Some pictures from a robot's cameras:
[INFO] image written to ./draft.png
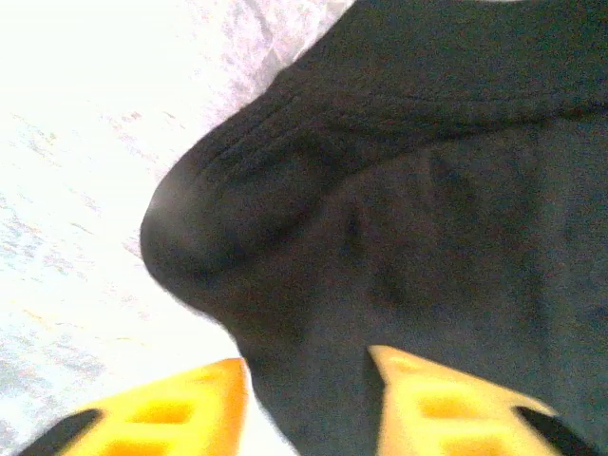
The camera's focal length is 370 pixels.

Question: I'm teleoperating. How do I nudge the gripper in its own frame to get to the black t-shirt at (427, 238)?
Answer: 3.6 cm right, then 2.2 cm up, then 2.8 cm forward.

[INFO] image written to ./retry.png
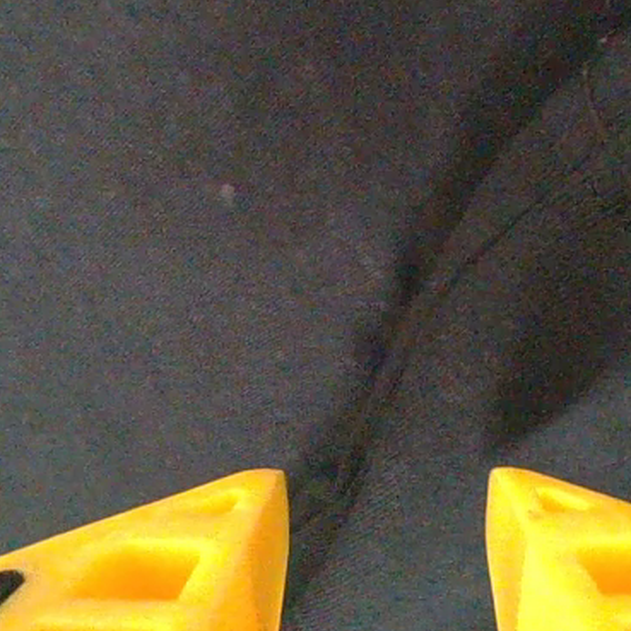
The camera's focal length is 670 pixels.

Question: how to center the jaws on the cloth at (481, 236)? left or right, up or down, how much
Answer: 1.6 cm right, then 2.4 cm up.

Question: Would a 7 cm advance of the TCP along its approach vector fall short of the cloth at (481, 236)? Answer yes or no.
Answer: No.

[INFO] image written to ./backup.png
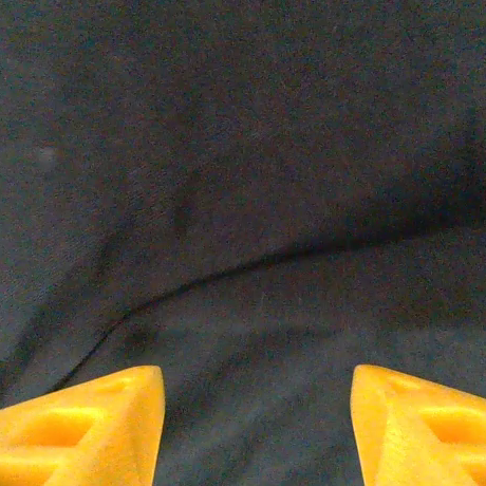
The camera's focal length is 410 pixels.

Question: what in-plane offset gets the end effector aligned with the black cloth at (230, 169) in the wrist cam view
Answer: 0.6 cm left, then 4.2 cm up.

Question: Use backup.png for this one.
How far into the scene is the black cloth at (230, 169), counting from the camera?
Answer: 9.9 cm.

